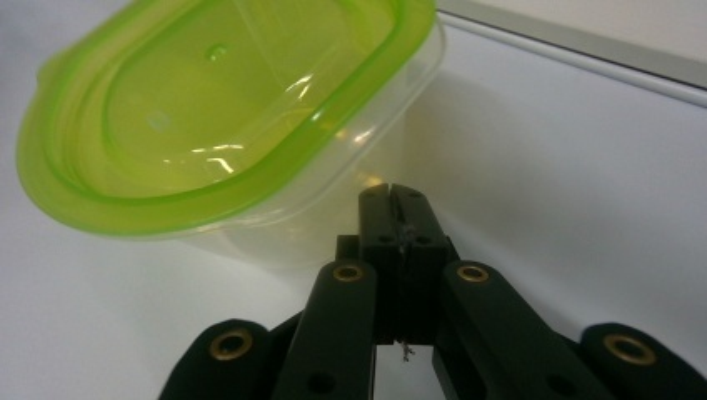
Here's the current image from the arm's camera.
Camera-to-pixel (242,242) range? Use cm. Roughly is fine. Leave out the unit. 12
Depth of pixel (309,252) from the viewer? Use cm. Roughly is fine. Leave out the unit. 11
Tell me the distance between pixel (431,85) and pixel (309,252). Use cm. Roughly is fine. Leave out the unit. 9
